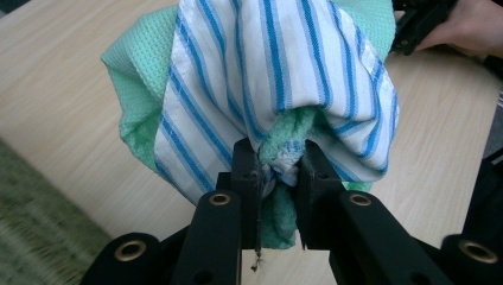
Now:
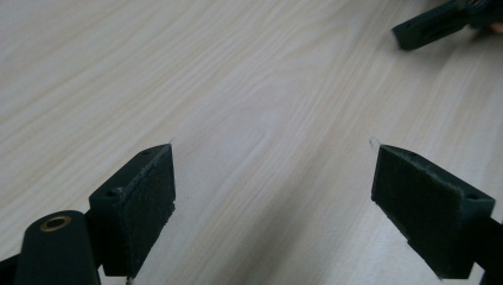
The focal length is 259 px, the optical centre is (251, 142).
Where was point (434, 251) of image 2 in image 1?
on the gripper
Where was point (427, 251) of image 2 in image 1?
on the gripper
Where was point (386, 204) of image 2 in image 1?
on the gripper
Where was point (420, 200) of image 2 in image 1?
on the gripper
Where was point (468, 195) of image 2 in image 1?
on the gripper
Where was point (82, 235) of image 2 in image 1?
on the gripper
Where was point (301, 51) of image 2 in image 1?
hidden
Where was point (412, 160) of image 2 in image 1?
on the gripper
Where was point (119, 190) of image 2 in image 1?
on the gripper
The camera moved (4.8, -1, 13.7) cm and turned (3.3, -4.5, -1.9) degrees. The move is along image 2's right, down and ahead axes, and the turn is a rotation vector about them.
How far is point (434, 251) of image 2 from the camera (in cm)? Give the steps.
In image 1: it moves with the camera, so can't triangulate
Estimated depth ≈ 7.1 cm
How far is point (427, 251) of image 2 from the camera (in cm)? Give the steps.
In image 1: it moves with the camera, so can't triangulate
Estimated depth ≈ 7.3 cm
